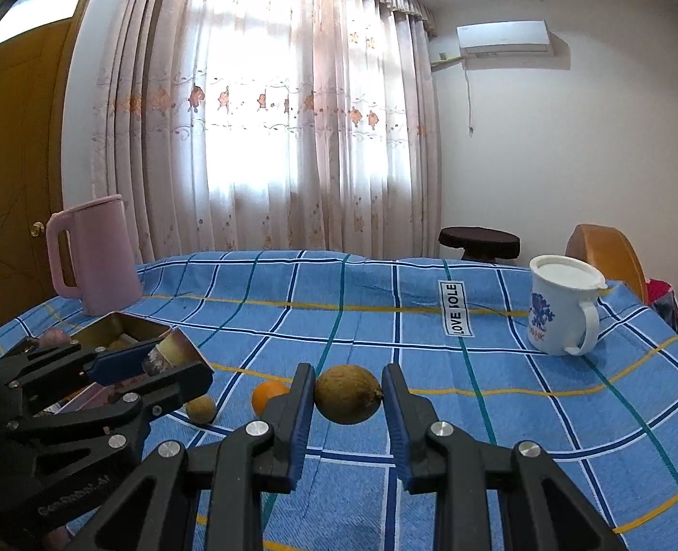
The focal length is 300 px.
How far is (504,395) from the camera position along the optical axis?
0.217m

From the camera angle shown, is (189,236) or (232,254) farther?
(189,236)

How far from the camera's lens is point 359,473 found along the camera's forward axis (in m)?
0.163

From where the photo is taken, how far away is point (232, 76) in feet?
3.504

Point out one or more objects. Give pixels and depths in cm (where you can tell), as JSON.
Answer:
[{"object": "small tan fruit", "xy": [201, 408], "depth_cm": 20.4}, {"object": "pink kettle", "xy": [90, 261]}, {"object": "round brownish-green fruit", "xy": [349, 394], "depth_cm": 10.8}, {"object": "white mug", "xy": [562, 309], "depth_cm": 24.8}, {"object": "sugarcane", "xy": [170, 350], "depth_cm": 13.1}, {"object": "tin box", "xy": [119, 328], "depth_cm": 32.8}]

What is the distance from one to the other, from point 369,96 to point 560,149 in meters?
1.506

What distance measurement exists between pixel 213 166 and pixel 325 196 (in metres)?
0.635

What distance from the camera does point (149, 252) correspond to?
993 millimetres

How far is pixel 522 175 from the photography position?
1937 millimetres

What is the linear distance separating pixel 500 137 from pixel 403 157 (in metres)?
0.881

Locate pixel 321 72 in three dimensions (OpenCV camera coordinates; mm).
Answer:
(-102, -1106, 1327)

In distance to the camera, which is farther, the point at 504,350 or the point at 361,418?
the point at 504,350

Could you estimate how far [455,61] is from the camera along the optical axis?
197.8cm

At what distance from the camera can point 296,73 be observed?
1270 millimetres

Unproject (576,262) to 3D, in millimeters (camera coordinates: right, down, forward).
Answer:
(294, -22, 279)

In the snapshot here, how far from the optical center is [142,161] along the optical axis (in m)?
0.907

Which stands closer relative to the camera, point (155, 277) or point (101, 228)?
point (101, 228)

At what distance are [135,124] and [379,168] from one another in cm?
151.7
